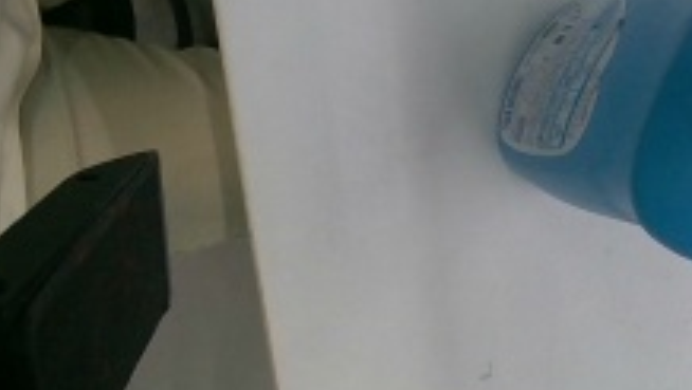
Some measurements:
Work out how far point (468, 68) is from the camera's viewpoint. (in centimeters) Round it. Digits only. 31
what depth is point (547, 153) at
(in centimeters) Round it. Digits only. 23
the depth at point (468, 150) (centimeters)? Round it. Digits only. 32
